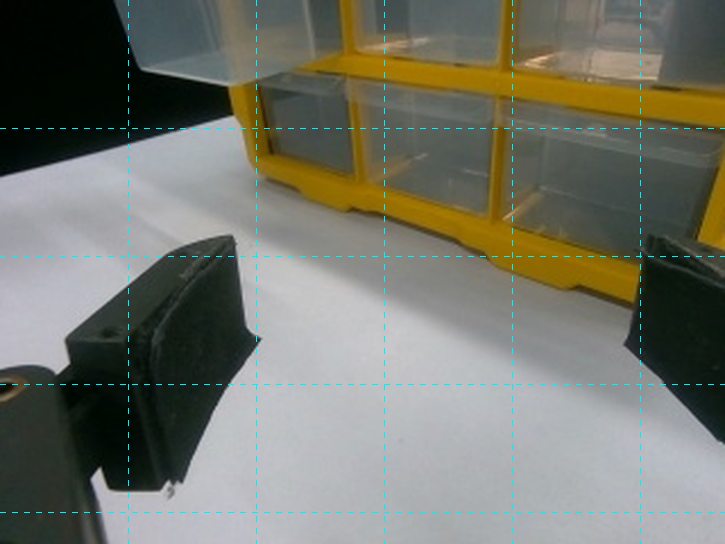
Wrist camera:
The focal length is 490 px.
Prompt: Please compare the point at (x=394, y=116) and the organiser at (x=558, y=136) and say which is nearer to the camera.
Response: The organiser at (x=558, y=136)

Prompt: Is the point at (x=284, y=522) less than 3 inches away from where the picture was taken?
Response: No

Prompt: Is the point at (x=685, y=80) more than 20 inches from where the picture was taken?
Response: No

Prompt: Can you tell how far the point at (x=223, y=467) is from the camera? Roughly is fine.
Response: Approx. 8 inches

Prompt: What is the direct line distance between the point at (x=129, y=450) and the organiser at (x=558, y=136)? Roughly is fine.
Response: Approx. 10 inches

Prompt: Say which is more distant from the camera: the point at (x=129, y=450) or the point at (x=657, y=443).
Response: The point at (x=657, y=443)

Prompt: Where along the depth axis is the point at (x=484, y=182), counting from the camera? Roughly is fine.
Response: Approx. 12 inches

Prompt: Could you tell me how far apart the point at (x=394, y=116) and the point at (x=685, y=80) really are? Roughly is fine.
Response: Approx. 7 inches

